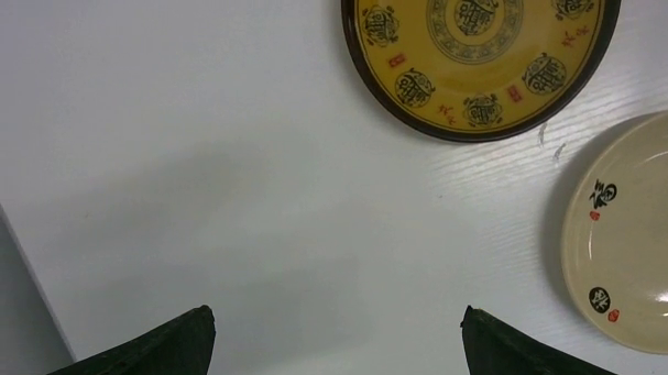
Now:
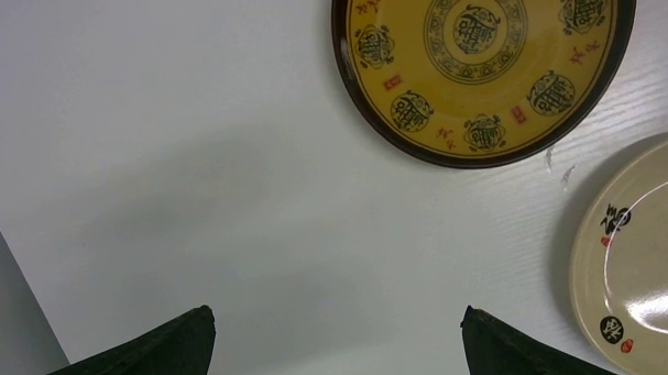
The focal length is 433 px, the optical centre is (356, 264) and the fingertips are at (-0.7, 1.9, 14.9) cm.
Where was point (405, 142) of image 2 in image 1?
[409, 116]
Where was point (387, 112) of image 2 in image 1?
[392, 88]
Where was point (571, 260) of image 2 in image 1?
[563, 233]
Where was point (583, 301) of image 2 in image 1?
[574, 272]
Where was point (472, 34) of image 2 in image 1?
[472, 17]
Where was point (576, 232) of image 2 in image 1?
[566, 206]
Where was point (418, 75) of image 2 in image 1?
[421, 54]
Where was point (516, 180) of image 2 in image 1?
[511, 157]
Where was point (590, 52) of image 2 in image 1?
[580, 36]
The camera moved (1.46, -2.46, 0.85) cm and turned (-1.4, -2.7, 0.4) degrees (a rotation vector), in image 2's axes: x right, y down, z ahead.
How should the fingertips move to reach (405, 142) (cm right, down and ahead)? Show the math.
In image 1: (409, 116)
Lens distortion: small
With the camera's turn undone = (409, 116) rotated by (1.4, 2.7, -0.4) degrees = (429, 103)
Parallax in y = 103 − 142 = -39 px
Pixels from centre = 103 − 264 = -161 px
Depth = (focal length × move down − pixels from centre × move ahead) / parallax = (433 × (-2.46) − (-161) × 0.85) / (-39) = (-1065.18 − (-136.85)) / (-39) = -928.33 / (-39) = 23.8 cm
Right of the camera = (x − centre x) × depth / focal length = (405 − 356) × 23.8 / 433 = 2.7 cm
Down from the camera = (y − centre y) × depth / focal length = (142 − 264) × 23.8 / 433 = -6.7 cm
From the fingertips = (right, down, depth) − fingertips = (2.7, -6.7, 23.8) − (-0.7, 1.9, 14.9) = (3.4, -8.6, 8.9) cm
Is that point where the fingertips would close? no
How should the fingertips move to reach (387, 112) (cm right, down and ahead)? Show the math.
In image 1: (392, 88)
Lens distortion: small
With the camera's turn undone = (392, 88) rotated by (1.4, 2.7, -0.4) degrees = (412, 74)
Parallax in y = 74 − 112 = -38 px
Pixels from centre = 74 − 264 = -190 px
Depth = (focal length × move down − pixels from centre × move ahead) / parallax = (433 × (-2.46) − (-190) × 0.85) / (-38) = (-1065.18 − (-161.5)) / (-38) = -903.68 / (-38) = 23.8 cm
Right of the camera = (x − centre x) × depth / focal length = (387 − 356) × 23.8 / 433 = 1.7 cm
Down from the camera = (y − centre y) × depth / focal length = (112 − 264) × 23.8 / 433 = -8.4 cm
From the fingertips = (right, down, depth) − fingertips = (1.7, -8.4, 23.8) − (-0.7, 1.9, 14.9) = (2.4, -10.3, 8.9) cm
Is that point where the fingertips would close? no
